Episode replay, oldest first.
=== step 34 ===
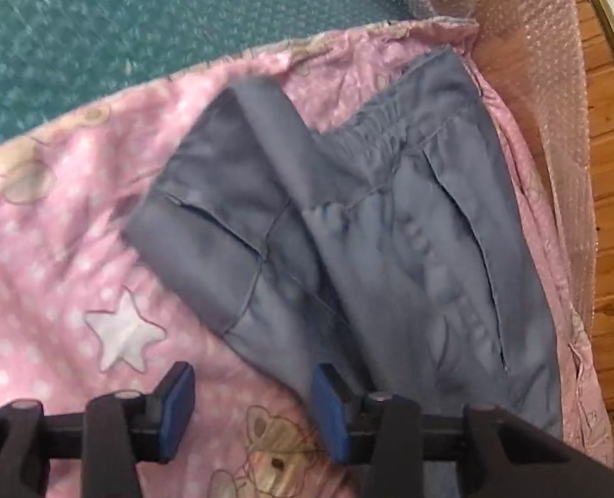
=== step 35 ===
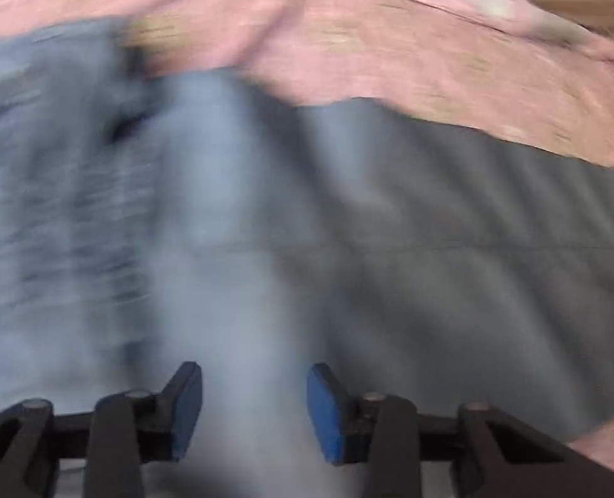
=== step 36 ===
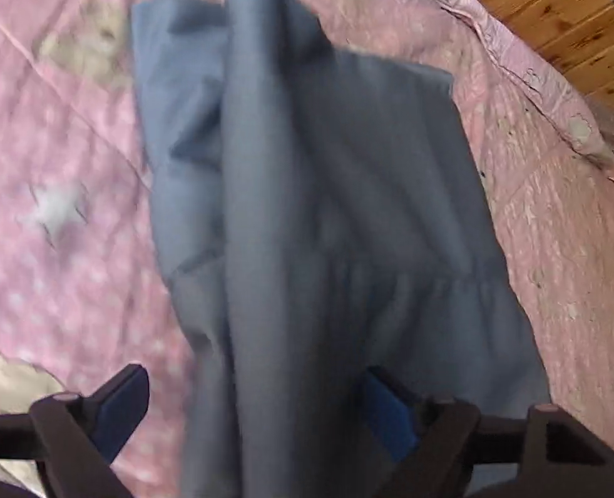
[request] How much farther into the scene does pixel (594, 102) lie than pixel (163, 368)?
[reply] approximately 53.8 cm
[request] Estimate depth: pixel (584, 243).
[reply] approximately 54.6 cm
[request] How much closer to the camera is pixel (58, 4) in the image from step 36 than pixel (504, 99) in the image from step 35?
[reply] 26.2 cm
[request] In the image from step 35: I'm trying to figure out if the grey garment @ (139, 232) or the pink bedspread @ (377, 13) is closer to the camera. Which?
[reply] the grey garment
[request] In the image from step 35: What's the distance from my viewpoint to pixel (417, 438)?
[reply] approximately 8.2 cm
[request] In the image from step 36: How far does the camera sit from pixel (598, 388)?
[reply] approximately 44.9 cm
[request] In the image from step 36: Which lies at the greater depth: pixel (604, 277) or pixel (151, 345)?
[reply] pixel (604, 277)
